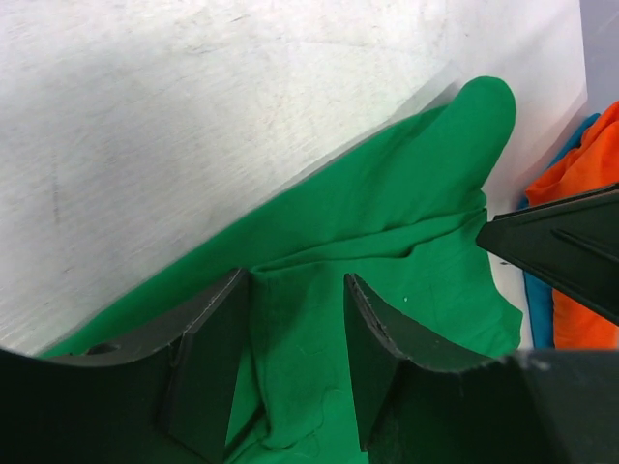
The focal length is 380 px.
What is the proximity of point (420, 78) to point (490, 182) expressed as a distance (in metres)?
0.105

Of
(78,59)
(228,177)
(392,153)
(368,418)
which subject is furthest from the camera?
(392,153)

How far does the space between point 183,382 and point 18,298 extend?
7.7 cm

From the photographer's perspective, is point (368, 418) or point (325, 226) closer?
point (368, 418)

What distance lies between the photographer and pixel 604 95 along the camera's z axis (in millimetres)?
405

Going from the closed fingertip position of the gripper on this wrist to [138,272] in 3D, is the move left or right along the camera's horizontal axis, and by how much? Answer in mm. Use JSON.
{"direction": "left", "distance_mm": 56}

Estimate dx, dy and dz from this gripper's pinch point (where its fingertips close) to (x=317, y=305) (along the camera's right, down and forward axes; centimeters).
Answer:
(1.0, 1.4, 1.9)

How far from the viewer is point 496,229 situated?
7.94 inches

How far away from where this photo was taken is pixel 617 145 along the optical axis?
318mm

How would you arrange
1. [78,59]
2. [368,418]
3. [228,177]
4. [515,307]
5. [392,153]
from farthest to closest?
[515,307], [392,153], [228,177], [78,59], [368,418]

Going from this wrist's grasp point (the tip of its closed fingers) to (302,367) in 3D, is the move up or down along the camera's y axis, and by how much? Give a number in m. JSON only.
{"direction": "down", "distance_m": 0.041}

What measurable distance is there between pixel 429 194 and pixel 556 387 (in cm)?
18.1

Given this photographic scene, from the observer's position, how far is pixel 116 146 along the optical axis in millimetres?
128

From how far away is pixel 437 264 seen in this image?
215 millimetres

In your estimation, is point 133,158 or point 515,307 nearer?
point 133,158

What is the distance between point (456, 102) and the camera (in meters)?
0.213

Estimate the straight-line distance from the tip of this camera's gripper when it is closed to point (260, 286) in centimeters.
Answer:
1.5

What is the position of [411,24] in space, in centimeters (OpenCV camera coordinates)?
(5.8, -11.8, 21.0)

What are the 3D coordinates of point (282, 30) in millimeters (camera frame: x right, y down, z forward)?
(-11, -88, 162)

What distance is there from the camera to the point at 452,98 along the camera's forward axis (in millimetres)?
240

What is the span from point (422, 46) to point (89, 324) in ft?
0.710

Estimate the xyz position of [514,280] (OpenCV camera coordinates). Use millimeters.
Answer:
(177, 38, 323)

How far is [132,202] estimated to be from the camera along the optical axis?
133 mm

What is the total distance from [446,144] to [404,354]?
161 millimetres

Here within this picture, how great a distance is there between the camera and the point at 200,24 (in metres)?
0.141

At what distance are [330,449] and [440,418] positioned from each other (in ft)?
0.522

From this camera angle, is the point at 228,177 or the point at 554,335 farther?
the point at 554,335
